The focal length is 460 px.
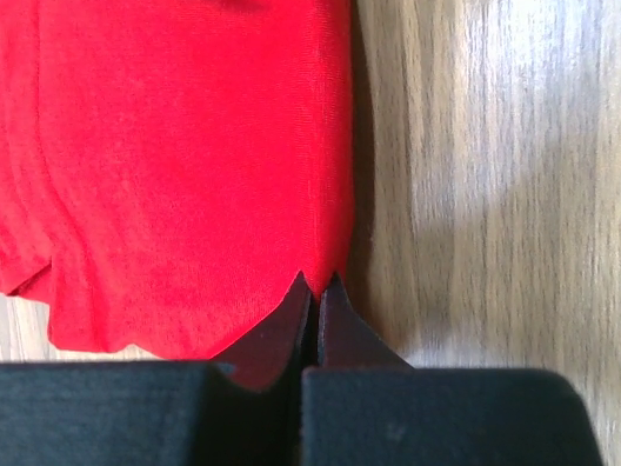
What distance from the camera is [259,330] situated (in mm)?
97

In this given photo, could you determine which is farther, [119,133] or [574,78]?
[119,133]

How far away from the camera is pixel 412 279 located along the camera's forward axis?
15.3 centimetres

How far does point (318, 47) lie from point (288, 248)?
0.068 meters

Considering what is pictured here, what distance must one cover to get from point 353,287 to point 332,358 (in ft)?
0.287

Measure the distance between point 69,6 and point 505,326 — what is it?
0.225 meters

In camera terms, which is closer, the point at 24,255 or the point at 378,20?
the point at 378,20

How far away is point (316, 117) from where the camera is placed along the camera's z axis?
14.3cm

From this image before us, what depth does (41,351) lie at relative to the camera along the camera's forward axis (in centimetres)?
33.8

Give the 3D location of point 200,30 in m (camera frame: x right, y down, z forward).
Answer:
(-0.041, -0.076, 0.172)

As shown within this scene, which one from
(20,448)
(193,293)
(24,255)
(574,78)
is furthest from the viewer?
(24,255)

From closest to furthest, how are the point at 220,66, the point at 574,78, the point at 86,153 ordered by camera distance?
the point at 574,78 → the point at 220,66 → the point at 86,153

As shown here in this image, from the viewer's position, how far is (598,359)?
12.3 cm

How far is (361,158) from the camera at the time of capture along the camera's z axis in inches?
6.18

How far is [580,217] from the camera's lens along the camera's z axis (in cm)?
11.9

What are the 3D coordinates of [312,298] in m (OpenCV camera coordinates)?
(0.001, 0.017, 0.121)

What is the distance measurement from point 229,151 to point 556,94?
11.2cm

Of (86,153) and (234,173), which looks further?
(86,153)

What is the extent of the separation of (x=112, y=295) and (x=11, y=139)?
109mm

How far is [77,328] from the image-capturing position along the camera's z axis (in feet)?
0.825

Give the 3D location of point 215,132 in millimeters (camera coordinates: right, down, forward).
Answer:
(-36, -39, 178)

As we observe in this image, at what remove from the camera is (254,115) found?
6.51 inches

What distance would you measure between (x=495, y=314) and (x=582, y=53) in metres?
0.077
